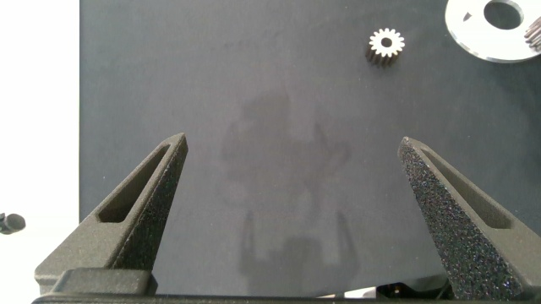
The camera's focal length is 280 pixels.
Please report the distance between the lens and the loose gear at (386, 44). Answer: Roughly 35.8 cm
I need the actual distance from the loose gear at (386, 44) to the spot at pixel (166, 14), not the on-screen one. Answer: Roughly 33.2 cm
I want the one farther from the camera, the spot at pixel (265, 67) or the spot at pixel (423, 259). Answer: The spot at pixel (265, 67)
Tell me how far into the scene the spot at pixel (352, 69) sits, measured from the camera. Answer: Roughly 37.6 cm
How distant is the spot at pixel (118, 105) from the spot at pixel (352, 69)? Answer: Roughly 33.4 cm
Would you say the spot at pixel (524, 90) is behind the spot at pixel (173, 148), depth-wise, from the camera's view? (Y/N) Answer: Y
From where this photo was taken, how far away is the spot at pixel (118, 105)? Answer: Roughly 39.2 cm
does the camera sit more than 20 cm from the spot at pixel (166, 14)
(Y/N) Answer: Y
